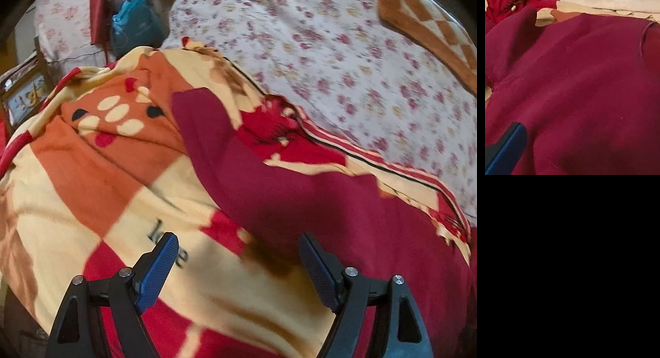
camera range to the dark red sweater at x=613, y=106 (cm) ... 19
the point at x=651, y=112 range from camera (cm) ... 18
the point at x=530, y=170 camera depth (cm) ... 17
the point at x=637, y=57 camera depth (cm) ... 23
